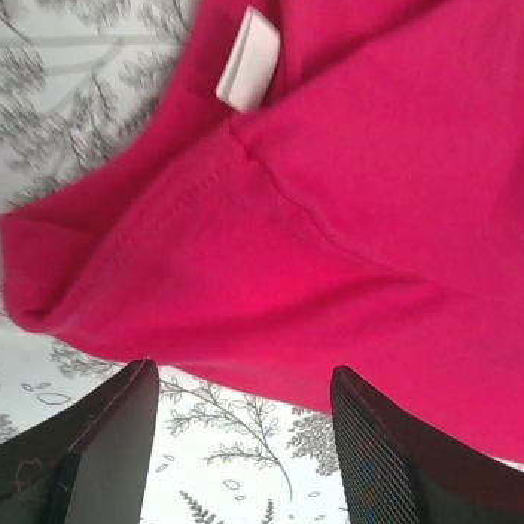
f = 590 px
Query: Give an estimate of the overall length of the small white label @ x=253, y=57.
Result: ~2.7 centimeters
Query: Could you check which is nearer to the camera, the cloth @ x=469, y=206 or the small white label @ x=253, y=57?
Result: The small white label
